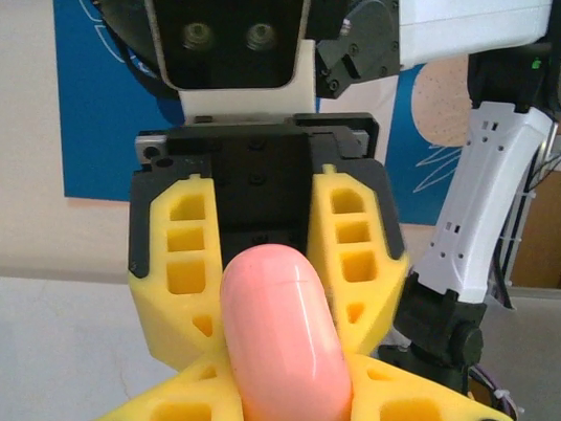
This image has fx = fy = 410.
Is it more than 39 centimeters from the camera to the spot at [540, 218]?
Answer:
yes
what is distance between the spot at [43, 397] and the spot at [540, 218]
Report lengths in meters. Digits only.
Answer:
0.859
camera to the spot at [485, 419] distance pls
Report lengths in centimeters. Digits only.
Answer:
6.1
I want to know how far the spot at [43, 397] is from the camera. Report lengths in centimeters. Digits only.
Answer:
43.0
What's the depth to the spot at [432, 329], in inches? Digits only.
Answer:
15.8
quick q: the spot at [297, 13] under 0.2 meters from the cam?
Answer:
yes
